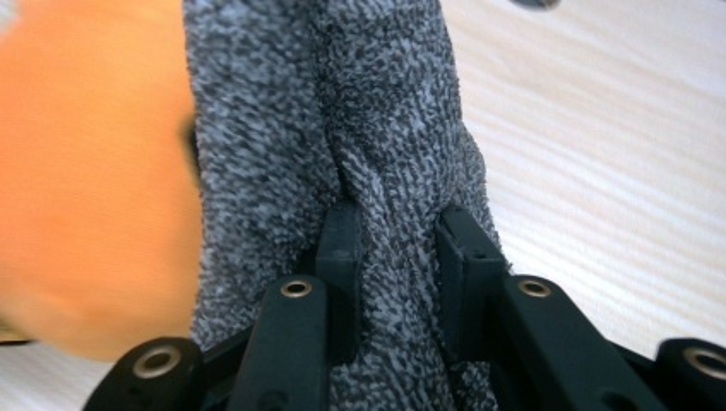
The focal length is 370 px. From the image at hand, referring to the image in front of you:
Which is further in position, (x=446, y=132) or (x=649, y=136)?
(x=649, y=136)

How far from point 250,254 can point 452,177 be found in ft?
0.179

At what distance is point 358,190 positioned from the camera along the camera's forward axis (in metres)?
0.095

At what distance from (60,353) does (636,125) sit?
1.092ft

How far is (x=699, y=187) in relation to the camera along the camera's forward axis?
0.218 m

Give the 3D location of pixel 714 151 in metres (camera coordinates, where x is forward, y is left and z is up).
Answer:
(0.231, -0.221, 0.034)

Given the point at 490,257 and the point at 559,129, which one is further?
the point at 559,129

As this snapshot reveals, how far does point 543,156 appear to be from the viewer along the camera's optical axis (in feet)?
0.719

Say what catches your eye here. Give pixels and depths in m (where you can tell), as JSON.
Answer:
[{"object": "cloth", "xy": [343, 110], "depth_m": 0.092}, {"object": "orange plush", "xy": [84, 187]}]

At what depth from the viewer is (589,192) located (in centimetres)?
21.0

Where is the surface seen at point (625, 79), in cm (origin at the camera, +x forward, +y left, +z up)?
(25.3, -18.2, 8.7)

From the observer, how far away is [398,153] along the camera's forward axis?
9.2 cm

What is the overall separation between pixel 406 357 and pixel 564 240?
0.153 m

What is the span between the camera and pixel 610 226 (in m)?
0.202

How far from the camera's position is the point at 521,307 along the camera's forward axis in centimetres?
6.4

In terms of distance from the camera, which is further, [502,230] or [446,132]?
[502,230]

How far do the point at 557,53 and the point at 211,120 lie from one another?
0.263 meters

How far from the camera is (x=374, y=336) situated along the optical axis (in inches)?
3.18
